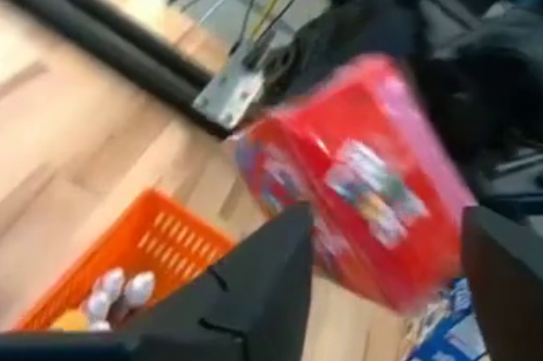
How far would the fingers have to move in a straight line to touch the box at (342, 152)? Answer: 1.9 in
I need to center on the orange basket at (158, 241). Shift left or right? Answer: left
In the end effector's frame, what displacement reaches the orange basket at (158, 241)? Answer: left: 6.0 in; down: 6.4 in; forward: 10.2 in
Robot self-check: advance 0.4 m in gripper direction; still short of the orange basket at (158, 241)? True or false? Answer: false
